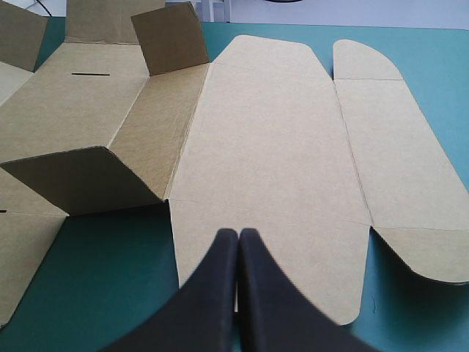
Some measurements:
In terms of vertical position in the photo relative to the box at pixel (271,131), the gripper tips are further down.
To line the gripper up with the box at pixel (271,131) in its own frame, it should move 4.0 cm to the right and 4.1 cm down.
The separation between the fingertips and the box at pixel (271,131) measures 29.3 cm.
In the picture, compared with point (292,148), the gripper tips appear lower.
